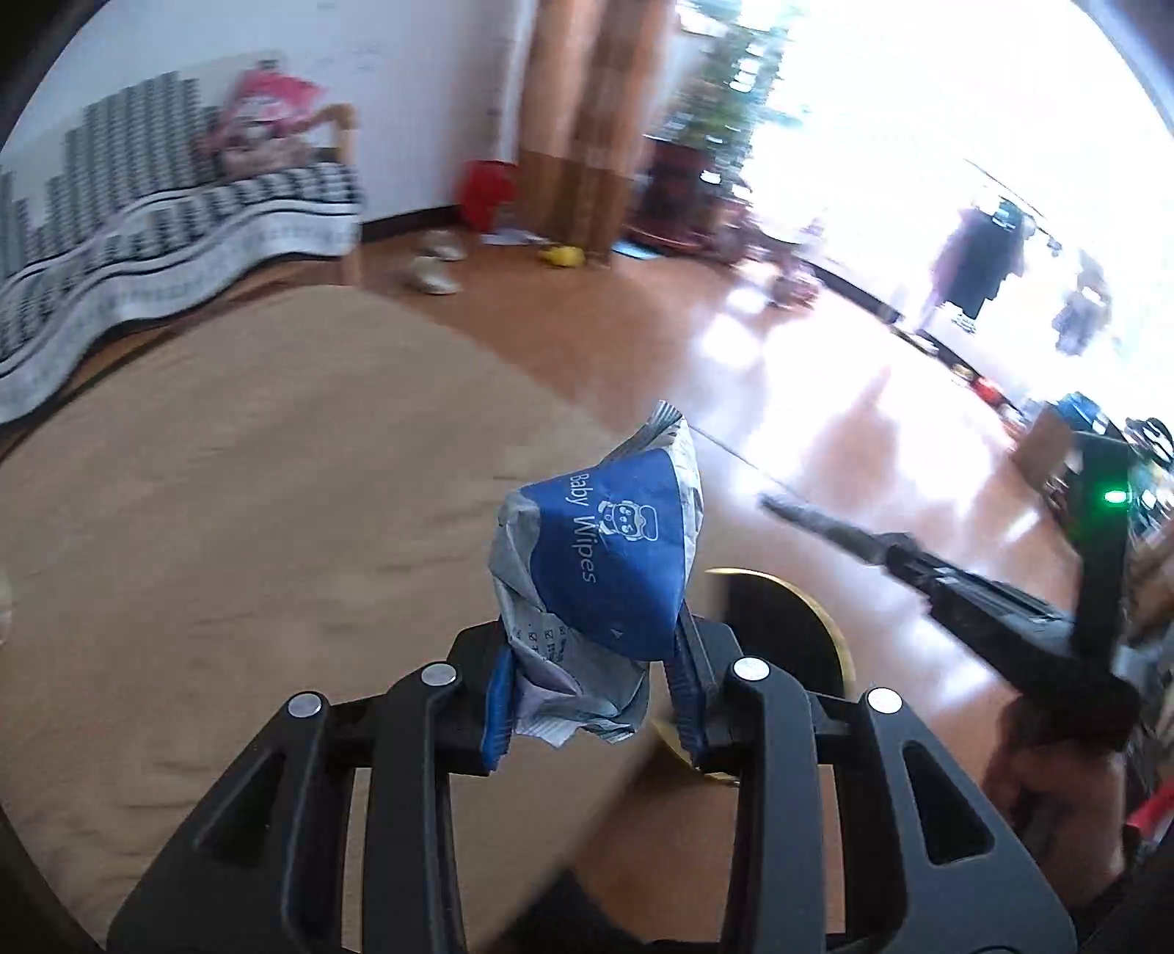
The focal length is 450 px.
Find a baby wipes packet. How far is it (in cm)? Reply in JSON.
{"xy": [593, 551], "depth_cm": 8.7}
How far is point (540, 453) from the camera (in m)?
0.28
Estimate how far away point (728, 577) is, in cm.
48.2
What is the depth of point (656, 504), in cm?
9.5
